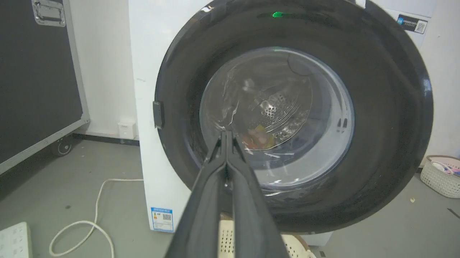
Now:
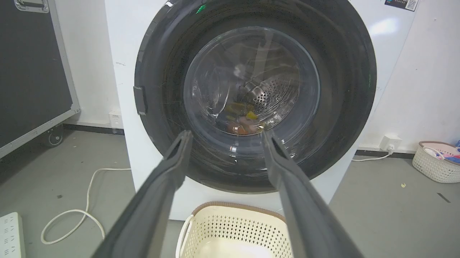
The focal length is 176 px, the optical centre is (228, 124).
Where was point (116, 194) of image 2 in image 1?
[124, 205]
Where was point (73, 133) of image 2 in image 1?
[81, 143]
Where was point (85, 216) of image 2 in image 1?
[94, 228]
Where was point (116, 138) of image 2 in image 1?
[124, 148]
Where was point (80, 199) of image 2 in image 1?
[89, 210]
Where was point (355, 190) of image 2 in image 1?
hidden
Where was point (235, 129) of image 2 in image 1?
[245, 141]
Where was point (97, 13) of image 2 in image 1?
[112, 28]
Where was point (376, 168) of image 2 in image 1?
hidden
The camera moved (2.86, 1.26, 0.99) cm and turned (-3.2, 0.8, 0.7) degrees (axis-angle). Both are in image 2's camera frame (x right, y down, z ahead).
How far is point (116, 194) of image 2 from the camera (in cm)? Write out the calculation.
Match in image 1: (124, 205)
Lens distortion: small
Without the rotation = (124, 205) rotated by (3.2, -0.8, -0.7) degrees = (124, 195)
Shift in x = 124 − 116 = 8 px, too small to triangulate
Depth ≈ 70.8 cm
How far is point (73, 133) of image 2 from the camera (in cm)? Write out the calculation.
Match in image 1: (81, 143)
Lens distortion: small
Without the rotation = (81, 143) rotated by (3.2, -0.8, -0.7) degrees = (78, 135)
Shift in x = 78 − 73 = 5 px, too small to triangulate
Depth ≈ 107.9 cm
